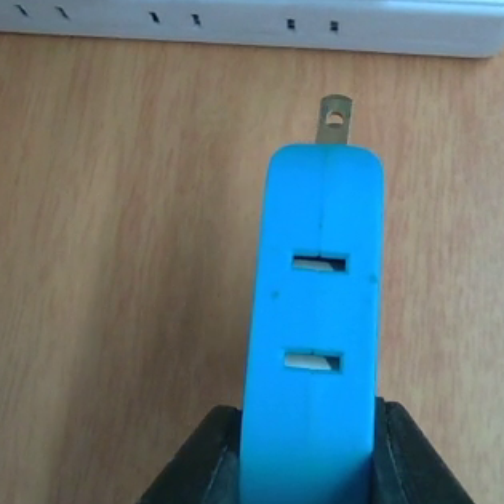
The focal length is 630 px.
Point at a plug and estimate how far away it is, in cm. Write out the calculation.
Position in the image: (312, 360)
Opposite edges: (254, 312), (378, 319)
Apparent size = sqrt((378 - 254)**2 + (319 - 312)**2) = 124 px
Real size ~ 1.6 cm
Distance = focal length * real size / apparent size = 630 * 1.6 / 124 = 8.1 cm
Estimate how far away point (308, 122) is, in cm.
19.9
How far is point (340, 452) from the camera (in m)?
0.076
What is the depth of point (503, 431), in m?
0.175
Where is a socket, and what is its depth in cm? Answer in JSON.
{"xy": [461, 5], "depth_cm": 17.6}
